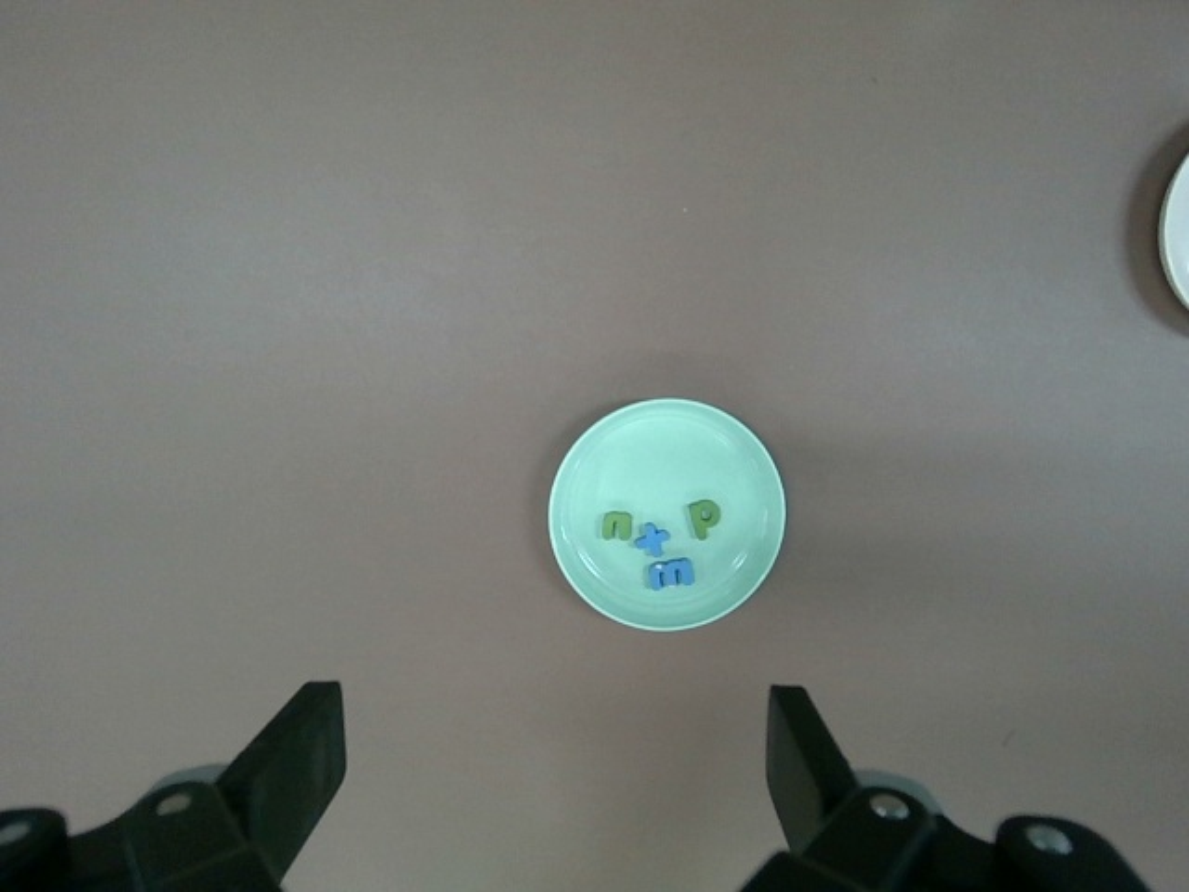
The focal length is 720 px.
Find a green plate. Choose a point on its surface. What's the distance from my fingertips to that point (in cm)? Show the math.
Where the fingertips would meet: pixel (555, 726), depth ≈ 16.4 cm
Green plate: pixel (666, 500), depth ≈ 62.8 cm
Forward = object depth − fingertip depth = 62.8 − 16.4 = 46.4 cm
Right of the fingertips ≈ 6.7 cm
Down from the fingertips ≈ -2.2 cm
Distance = √(forward² + right² + down²) = √(46.4² + 6.7² + (-2.2)²) = 46.9 cm
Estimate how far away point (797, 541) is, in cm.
64.1
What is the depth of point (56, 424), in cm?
60.6
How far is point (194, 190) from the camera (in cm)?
58.5
